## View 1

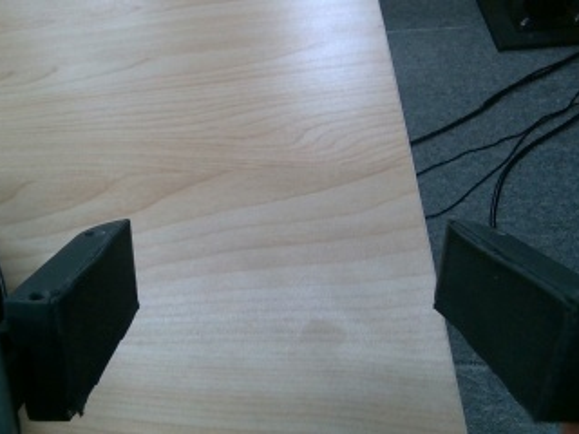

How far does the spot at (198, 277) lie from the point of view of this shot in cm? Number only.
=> 16.6
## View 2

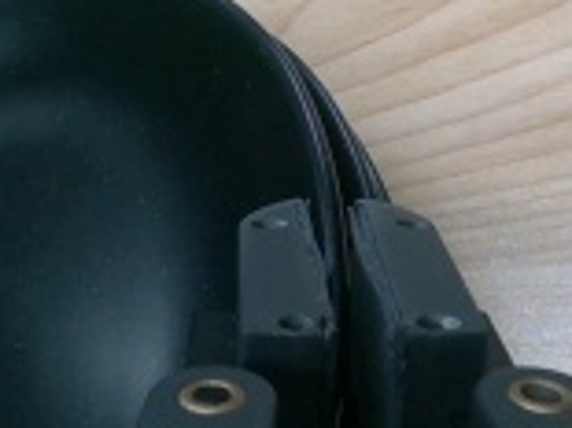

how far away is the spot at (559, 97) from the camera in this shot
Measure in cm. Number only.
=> 16.5
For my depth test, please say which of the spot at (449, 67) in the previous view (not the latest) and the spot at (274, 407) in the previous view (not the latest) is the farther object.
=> spot at (449, 67) in the previous view (not the latest)
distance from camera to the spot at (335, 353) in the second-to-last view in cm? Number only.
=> 14.8
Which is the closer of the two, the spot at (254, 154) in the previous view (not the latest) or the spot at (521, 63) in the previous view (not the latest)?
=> spot at (254, 154) in the previous view (not the latest)
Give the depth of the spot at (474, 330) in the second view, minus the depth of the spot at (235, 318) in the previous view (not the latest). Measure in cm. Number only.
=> -8.1
